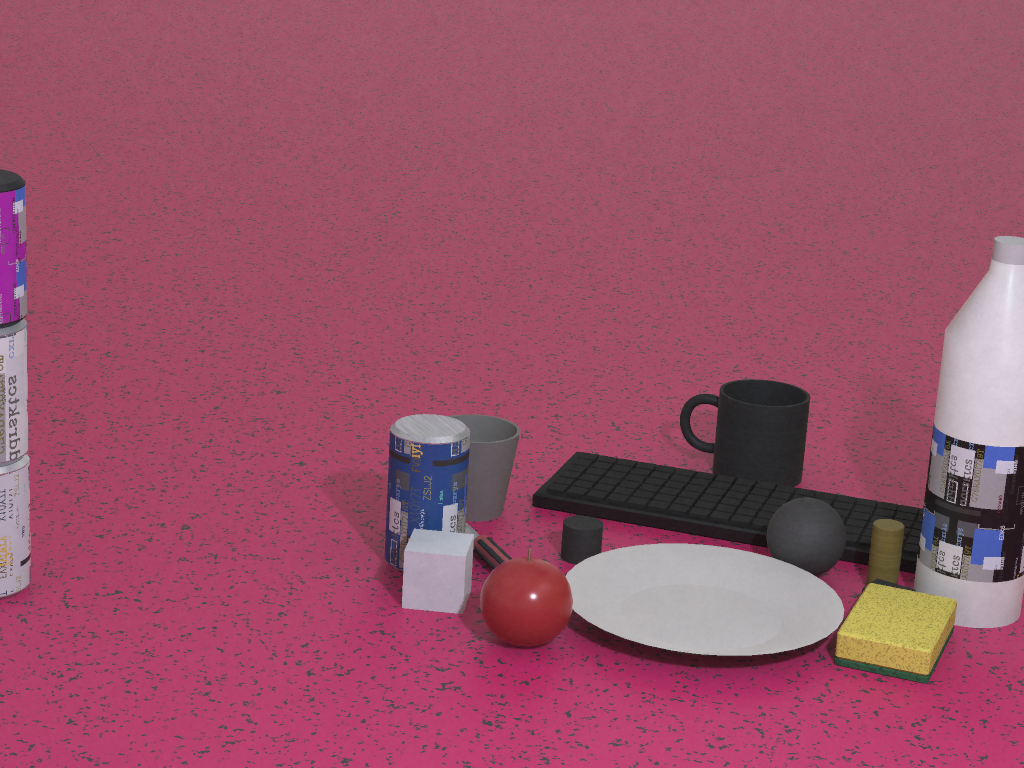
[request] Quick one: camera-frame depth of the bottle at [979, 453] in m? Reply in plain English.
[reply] The depth is 1.68 m.
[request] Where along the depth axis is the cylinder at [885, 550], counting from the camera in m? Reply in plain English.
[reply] It's about 1.77 m away.
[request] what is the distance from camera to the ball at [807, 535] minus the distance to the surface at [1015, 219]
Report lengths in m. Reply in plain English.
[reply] Estimated -1.44 m.
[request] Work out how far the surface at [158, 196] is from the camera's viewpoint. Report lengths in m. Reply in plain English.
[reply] Estimated at 3.03 m.
